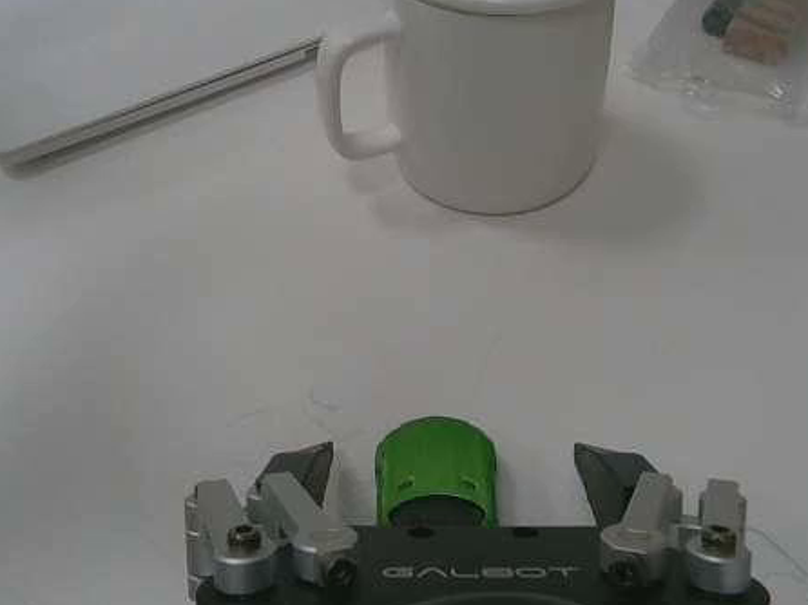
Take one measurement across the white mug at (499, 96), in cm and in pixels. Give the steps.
Physical size ≈ 10.9 cm
Opposite edges: (319, 96), (602, 96)
Size in the image = 602 − 319 = 283 px
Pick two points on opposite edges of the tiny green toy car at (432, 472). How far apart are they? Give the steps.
Physical size ≈ 3.6 cm
Opposite edges: (375, 472), (497, 472)
Size in the image = 497 − 375 = 122 px
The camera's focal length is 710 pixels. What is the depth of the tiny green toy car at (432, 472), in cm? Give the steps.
Distance from the camera = focal length × physical size ÷ size in the image = 710 × 3.6 ÷ 122 = 21.0 cm
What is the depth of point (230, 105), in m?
0.352
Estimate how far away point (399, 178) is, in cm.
31.6
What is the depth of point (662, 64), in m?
0.348
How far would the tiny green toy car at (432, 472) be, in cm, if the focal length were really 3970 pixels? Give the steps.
Distance from the camera = focal length × physical size ÷ size in the image = 3970 × 3.6 ÷ 122 = 117.1 cm
